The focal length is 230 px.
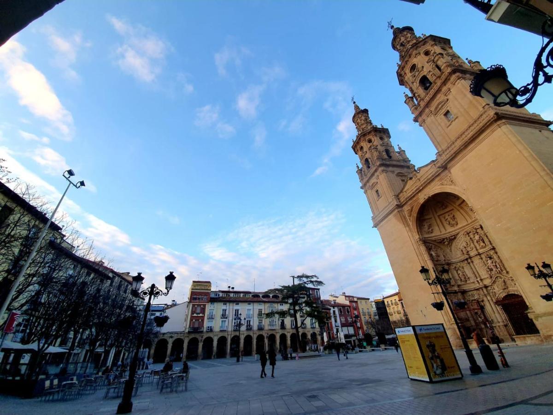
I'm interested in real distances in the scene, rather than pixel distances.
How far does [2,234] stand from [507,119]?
2971cm

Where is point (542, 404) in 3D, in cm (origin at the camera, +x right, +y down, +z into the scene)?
(471, 349, 402)

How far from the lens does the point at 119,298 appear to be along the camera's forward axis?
72.8ft

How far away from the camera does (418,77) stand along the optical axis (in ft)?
85.7

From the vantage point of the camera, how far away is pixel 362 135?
114 ft

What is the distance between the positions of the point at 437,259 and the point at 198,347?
45.1 metres

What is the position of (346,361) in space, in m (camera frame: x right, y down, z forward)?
(5.83, 12.88, 18.94)

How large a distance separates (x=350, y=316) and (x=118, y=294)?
58785mm

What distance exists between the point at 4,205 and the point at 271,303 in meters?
48.3

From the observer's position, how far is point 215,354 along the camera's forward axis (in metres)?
45.5

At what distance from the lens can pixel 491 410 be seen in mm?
4098

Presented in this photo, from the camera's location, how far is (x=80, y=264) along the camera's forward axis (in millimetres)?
15734

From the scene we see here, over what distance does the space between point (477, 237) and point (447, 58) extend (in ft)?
60.3

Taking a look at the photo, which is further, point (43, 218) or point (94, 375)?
point (94, 375)

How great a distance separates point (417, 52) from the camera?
26.9 m

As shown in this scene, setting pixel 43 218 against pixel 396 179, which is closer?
pixel 43 218

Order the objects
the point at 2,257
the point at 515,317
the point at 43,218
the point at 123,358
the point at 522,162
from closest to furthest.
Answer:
the point at 2,257 → the point at 43,218 → the point at 522,162 → the point at 515,317 → the point at 123,358

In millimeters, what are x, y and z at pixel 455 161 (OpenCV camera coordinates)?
(15358, -3944, 19500)

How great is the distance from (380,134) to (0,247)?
127 ft

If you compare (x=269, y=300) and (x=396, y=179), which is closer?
(x=396, y=179)

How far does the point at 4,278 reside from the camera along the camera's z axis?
32.9ft

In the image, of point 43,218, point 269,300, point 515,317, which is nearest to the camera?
point 43,218

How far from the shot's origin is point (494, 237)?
1583 cm
